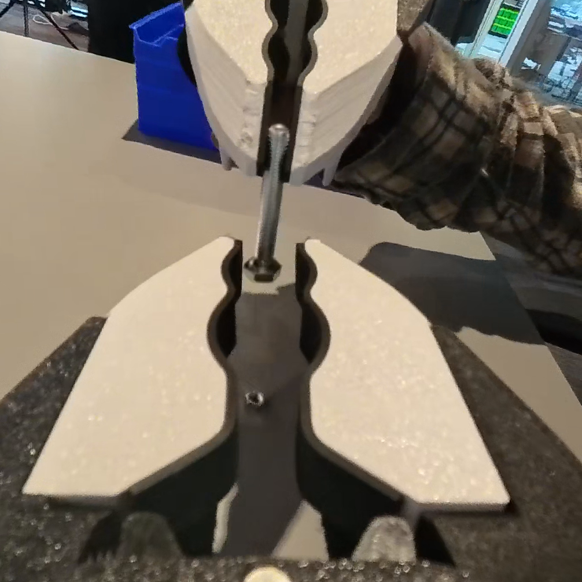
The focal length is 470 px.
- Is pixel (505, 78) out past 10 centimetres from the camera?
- yes
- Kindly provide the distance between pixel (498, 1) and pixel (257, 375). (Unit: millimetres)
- It's about 5238 millimetres.
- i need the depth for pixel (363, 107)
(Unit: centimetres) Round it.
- The camera is 13 centimetres from pixel (363, 107).
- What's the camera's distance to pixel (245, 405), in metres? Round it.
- Estimated at 0.25 metres.
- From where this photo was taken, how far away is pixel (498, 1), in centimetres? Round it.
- 431 centimetres or so.
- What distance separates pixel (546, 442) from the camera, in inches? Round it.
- Pixel (546, 442) sits about 3 inches away.
